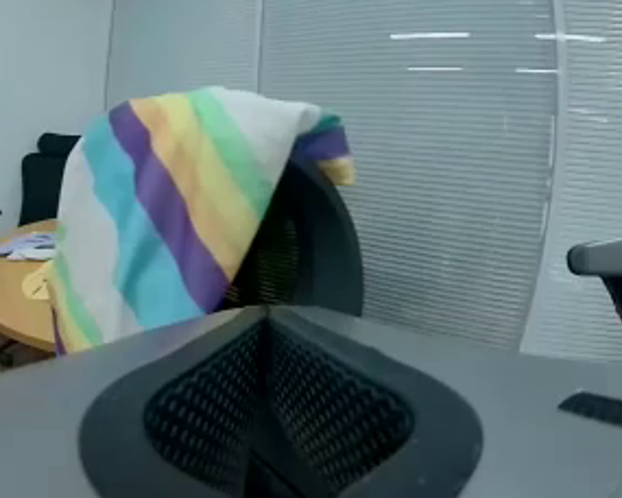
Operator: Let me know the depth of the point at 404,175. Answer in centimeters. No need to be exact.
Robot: 108 cm.
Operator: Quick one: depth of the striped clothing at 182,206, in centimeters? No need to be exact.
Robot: 17 cm.
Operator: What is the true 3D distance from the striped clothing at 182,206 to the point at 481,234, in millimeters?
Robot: 1073 mm.
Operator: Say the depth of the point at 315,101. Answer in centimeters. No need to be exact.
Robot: 111 cm.
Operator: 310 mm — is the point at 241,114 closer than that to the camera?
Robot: Yes.
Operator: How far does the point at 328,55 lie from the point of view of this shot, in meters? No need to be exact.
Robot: 1.04 m.
